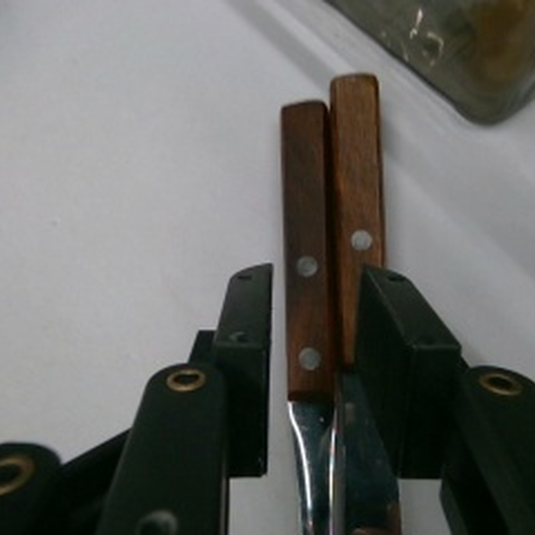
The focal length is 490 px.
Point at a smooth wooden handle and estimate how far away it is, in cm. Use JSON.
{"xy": [304, 125], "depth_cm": 15.6}
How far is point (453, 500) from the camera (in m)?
0.067
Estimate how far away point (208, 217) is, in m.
0.158
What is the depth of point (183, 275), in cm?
15.1
